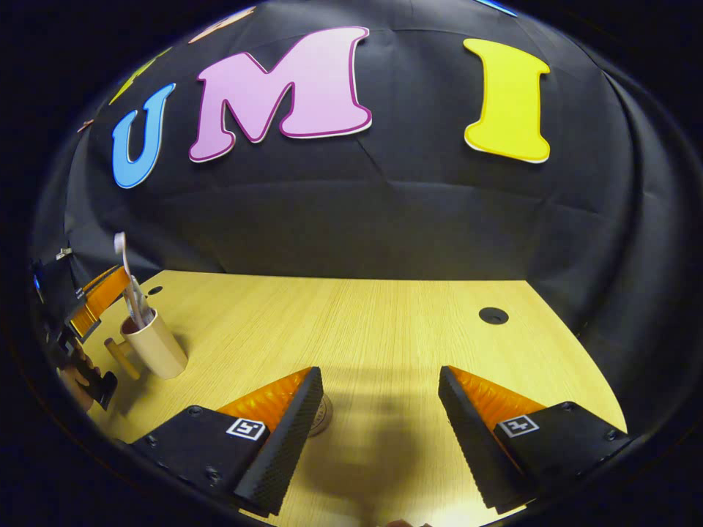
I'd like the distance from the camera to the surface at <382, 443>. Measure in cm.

17 cm

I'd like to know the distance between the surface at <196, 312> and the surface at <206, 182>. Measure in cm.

31 cm

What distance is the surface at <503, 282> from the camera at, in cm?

44 cm

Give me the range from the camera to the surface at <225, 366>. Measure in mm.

281 mm

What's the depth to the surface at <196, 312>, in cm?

42 cm

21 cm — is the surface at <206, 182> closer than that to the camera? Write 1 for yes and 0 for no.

0

